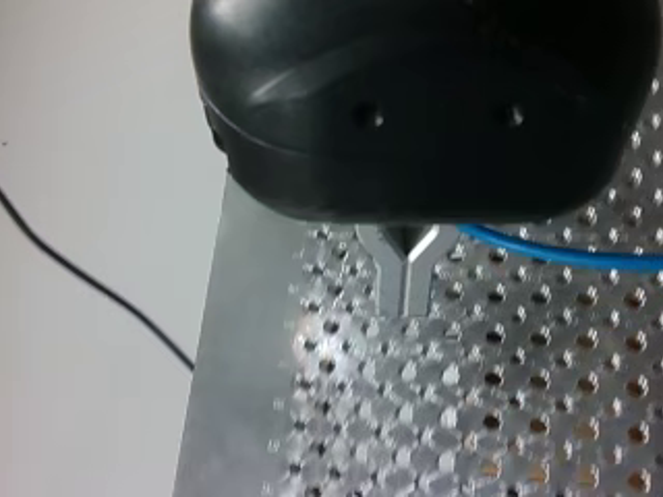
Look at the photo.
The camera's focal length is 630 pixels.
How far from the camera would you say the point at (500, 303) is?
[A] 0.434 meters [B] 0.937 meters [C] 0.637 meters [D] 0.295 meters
D
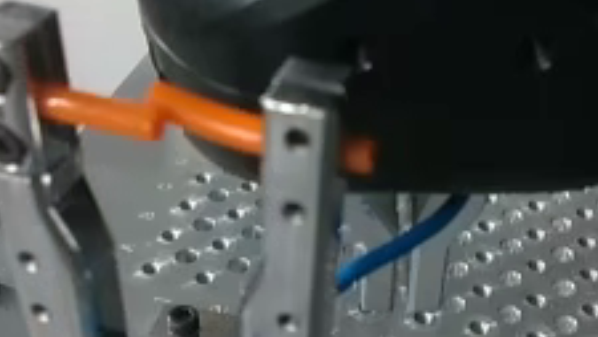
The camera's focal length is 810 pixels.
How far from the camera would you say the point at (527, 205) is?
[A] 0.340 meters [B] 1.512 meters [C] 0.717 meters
A
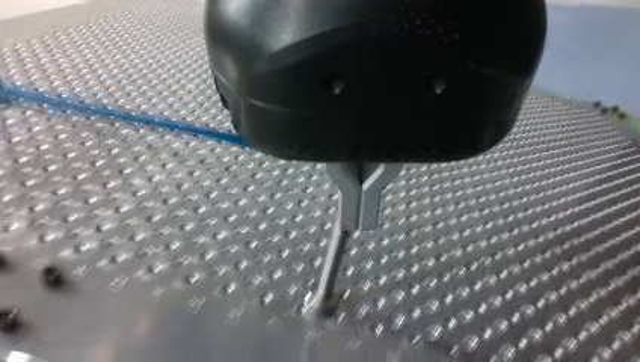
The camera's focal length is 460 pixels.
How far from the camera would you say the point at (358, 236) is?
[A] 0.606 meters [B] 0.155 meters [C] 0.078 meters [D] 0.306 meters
D
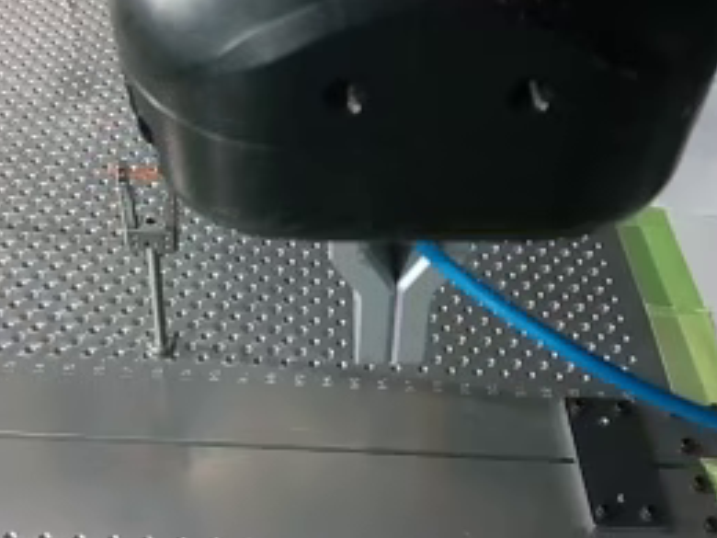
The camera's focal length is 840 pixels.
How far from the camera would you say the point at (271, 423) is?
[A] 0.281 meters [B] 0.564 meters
B
